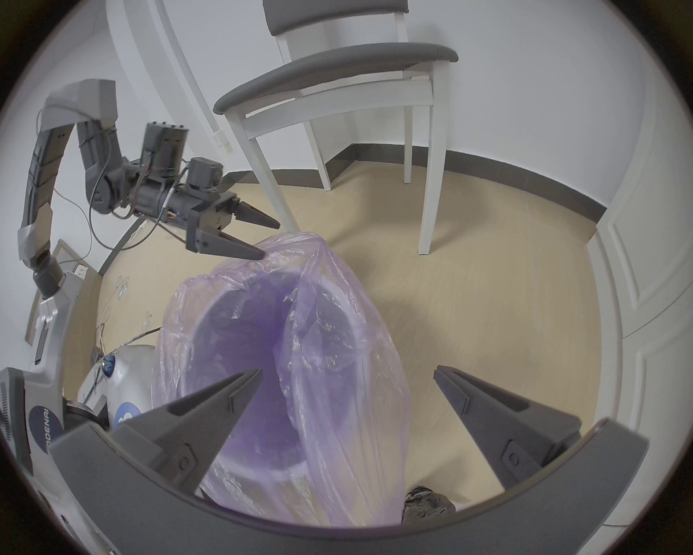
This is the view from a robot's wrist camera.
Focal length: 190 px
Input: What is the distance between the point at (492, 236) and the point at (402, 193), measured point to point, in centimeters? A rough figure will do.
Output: 35
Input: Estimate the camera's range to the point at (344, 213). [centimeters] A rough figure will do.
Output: 64
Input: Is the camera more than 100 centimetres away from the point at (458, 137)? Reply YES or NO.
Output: NO
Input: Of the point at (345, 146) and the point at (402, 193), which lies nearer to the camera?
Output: point at (402, 193)
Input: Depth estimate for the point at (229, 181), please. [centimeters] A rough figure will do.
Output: 104
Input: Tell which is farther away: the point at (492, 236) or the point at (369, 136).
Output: point at (369, 136)
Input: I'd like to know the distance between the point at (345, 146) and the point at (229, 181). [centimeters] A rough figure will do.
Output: 83
